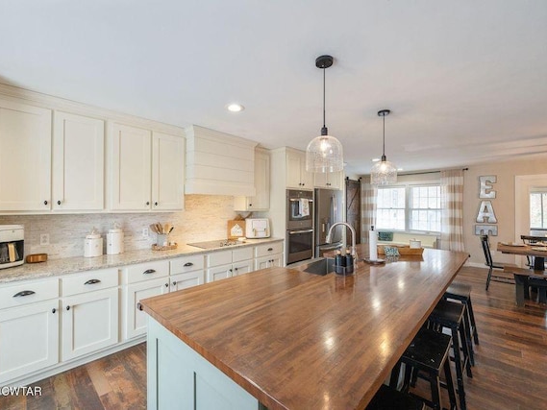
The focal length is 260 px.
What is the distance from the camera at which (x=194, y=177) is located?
304 cm

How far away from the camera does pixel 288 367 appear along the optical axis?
2.72ft

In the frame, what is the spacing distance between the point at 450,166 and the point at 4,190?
23.8ft

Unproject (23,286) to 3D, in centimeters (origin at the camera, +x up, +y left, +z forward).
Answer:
(-59, 182, 187)

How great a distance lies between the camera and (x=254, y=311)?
1265 mm

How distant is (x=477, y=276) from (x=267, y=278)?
520 cm

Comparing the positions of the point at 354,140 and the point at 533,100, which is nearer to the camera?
the point at 533,100

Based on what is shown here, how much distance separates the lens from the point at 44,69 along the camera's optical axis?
1.78m

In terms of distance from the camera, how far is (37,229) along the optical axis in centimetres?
237

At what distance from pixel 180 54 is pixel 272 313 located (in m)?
1.60

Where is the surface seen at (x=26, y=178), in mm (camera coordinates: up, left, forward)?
(218, 2007, 2089)

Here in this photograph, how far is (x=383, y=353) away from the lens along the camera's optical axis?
91 centimetres

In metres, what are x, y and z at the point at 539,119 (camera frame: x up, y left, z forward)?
(0.88, -2.74, 2.73)

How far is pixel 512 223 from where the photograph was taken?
5.36m

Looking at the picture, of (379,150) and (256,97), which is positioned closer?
(256,97)

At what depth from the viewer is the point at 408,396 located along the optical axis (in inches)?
44.6

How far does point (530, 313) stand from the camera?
10.9 feet

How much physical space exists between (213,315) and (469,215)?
6.63 m

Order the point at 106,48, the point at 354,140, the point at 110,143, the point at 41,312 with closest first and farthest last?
1. the point at 106,48
2. the point at 41,312
3. the point at 110,143
4. the point at 354,140

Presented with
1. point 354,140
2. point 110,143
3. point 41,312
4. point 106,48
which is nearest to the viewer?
point 106,48

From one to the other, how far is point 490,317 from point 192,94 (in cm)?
416

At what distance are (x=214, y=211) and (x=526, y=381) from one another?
3535 millimetres

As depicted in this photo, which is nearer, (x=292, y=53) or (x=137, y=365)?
(x=292, y=53)
